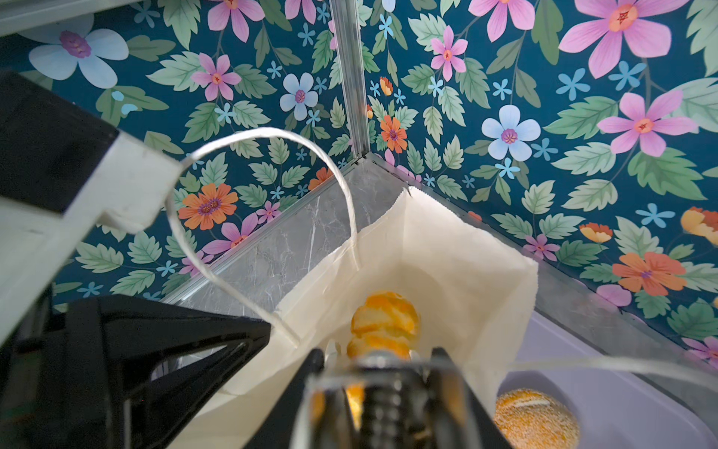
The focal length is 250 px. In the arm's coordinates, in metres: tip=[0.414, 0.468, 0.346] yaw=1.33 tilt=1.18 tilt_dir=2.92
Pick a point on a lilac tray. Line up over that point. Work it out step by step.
Lilac tray: pixel (626, 415)
Where the gripper would land: (386, 423)
Offset right in the image ~ 0.311 m
Offset up in the image ~ 0.001 m
Image right, in the arm's axes = (cos(yaw), sin(yaw)) = (cos(1.33), sin(1.33)) = (0.238, 0.971)
Image up, in the arm's axes = (-sin(yaw), cos(yaw)) = (-0.971, 0.238)
Move = offset right * image right + offset up * image up = 0.311 * (0.238, 0.971) + 0.001 * (-0.971, 0.238) = (0.073, 0.302) m
Goal = tip + move = (0.414, 0.468) + (0.073, 0.302) = (0.487, 0.770) m
Distance to move = sqrt(0.073**2 + 0.302**2) = 0.311 m
Lined up already (within 0.02 m)? 0.311 >= 0.02, so no
